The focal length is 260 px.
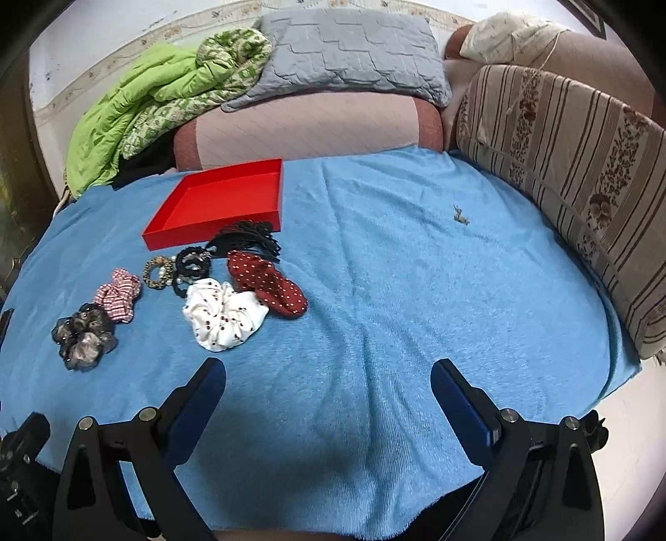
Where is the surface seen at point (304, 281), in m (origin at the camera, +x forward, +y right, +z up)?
(0.294, -0.028, 0.007)

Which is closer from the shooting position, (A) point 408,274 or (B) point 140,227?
(A) point 408,274

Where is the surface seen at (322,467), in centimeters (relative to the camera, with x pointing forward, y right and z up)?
(15.9, -0.4, -13.6)

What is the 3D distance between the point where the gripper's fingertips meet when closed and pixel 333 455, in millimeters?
99

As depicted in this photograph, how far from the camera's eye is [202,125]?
53.7cm

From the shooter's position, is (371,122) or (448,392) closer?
(448,392)

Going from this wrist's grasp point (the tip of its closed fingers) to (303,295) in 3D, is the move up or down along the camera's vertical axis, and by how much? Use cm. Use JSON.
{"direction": "up", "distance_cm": 2.8}

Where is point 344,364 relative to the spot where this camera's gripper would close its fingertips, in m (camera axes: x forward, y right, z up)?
(0.089, 0.012, -0.031)

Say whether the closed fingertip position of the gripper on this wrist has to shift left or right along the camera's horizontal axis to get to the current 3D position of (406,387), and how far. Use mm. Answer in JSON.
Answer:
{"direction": "right", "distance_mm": 65}

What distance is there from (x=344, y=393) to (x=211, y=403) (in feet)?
0.43

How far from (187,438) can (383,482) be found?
0.16 metres

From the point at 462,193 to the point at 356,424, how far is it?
18.65 inches

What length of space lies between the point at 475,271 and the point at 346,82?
1.974ft

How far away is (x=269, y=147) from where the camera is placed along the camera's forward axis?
599 mm

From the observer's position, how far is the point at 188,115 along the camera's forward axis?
511 millimetres

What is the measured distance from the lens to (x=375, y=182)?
1.541ft

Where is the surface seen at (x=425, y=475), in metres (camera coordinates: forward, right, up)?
(0.148, 0.075, -0.145)

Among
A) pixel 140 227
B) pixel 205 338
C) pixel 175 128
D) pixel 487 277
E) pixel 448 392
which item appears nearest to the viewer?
pixel 448 392

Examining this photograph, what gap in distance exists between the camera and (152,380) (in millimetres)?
200

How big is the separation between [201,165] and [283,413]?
2.236ft

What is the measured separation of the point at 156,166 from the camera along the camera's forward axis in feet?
1.98

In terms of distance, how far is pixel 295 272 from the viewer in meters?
0.30

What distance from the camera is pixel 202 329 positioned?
208mm

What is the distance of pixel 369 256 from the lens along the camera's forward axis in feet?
1.06

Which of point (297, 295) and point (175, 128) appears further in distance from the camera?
point (175, 128)

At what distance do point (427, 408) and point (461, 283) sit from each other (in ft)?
0.54

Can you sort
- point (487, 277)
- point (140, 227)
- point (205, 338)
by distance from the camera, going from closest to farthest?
point (205, 338), point (487, 277), point (140, 227)
